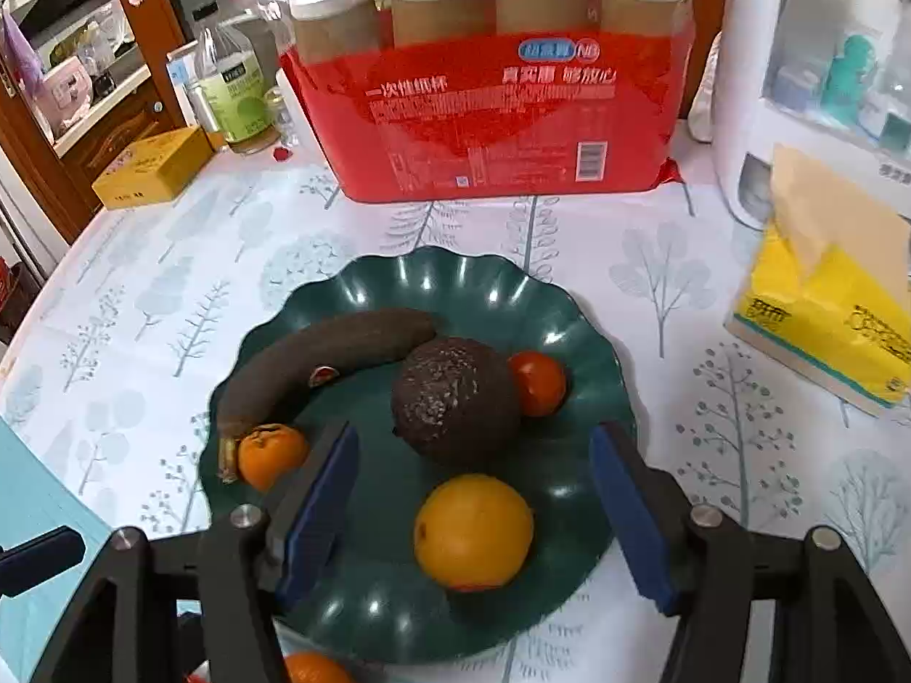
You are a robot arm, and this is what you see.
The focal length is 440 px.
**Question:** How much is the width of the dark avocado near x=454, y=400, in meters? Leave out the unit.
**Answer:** 0.061

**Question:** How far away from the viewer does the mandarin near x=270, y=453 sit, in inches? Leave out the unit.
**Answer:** 7.9

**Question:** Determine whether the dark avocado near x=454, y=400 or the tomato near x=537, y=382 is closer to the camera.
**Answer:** dark avocado

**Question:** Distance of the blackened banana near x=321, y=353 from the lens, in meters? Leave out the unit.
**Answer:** 0.240

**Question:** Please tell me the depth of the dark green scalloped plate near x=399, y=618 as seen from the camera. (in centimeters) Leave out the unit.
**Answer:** 16.9

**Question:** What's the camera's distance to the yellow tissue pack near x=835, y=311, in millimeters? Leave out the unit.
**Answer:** 189

